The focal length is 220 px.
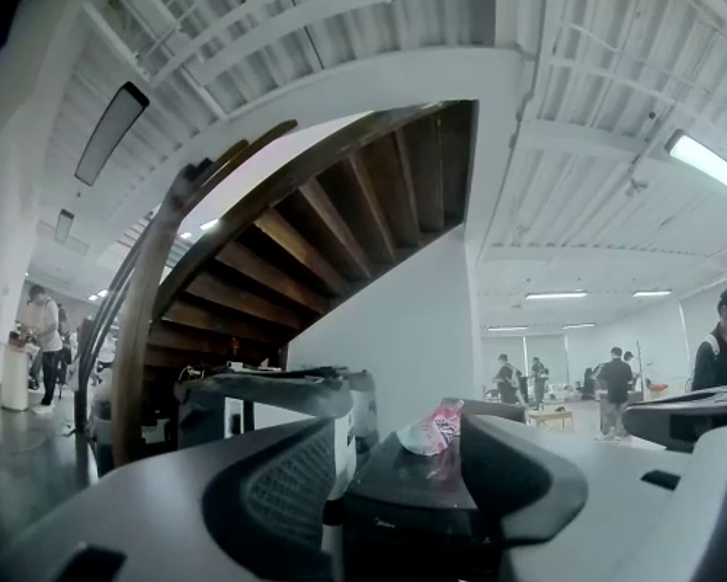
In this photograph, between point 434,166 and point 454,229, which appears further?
point 454,229

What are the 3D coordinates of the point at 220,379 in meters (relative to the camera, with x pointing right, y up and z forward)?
(-0.574, -0.333, 0.775)

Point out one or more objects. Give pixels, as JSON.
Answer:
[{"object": "machine", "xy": [399, 515]}]

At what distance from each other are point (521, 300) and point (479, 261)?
1.469 m

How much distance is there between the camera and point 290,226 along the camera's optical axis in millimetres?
1362

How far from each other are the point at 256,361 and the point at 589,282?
206.83 inches

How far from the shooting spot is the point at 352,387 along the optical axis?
1.377 meters

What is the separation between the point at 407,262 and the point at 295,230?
1.141 metres

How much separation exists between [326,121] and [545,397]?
19.546 ft

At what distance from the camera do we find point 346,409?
0.834 metres

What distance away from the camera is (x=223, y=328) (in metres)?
1.617

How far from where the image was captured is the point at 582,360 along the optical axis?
3227 millimetres

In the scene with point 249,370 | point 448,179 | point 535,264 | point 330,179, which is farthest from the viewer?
point 535,264

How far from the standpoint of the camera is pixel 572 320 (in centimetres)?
339.8

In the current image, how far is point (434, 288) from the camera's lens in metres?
2.010

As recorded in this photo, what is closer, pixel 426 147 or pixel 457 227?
pixel 426 147

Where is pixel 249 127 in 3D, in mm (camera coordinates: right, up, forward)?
(-736, 1006, 1155)

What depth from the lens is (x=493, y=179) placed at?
137.3 centimetres
